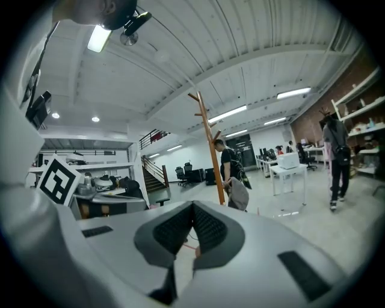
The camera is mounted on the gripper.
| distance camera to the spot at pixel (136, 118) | 2.037 m |
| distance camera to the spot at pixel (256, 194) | 2.108 m |
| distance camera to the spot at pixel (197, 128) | 3.673 m |
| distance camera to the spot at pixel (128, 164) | 1.332 m |
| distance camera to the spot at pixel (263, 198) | 1.792 m |
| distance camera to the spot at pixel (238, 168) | 1.319 m |
